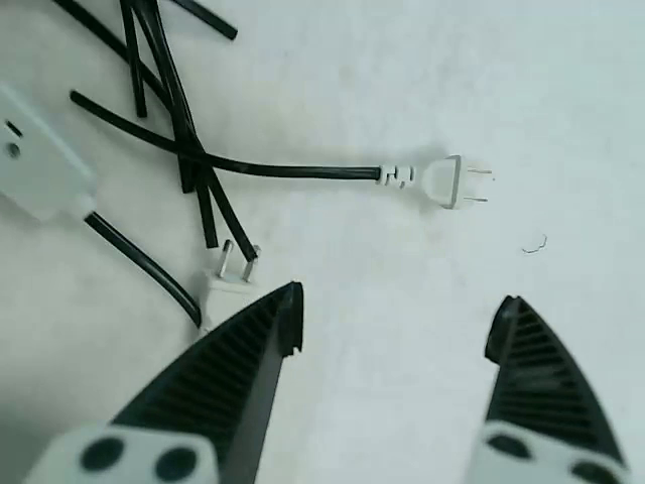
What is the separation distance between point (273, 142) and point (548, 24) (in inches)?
5.45

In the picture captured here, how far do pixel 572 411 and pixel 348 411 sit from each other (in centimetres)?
14.2

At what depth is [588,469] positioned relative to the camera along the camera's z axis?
0.069m

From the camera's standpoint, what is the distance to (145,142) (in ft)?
0.586

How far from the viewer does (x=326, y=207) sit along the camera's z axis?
0.196m

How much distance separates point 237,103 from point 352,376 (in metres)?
0.129

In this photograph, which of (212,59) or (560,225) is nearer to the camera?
(212,59)

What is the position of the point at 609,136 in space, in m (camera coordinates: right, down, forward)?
(0.134, -0.051, 0.221)

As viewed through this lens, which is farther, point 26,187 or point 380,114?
point 380,114

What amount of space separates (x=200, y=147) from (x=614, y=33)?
20.0 cm

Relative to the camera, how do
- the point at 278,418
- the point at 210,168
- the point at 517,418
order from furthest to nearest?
the point at 278,418
the point at 210,168
the point at 517,418

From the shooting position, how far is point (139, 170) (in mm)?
179

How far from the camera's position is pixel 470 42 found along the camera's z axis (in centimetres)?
20.2

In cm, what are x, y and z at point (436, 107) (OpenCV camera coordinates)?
(4.6, -6.0, 20.2)

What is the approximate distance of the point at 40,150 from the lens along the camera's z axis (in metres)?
0.155

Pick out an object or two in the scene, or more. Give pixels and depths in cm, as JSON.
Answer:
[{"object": "loose plug", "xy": [448, 182], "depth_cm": 20.6}]

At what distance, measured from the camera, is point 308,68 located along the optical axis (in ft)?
0.620

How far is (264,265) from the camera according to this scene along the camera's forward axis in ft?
0.635
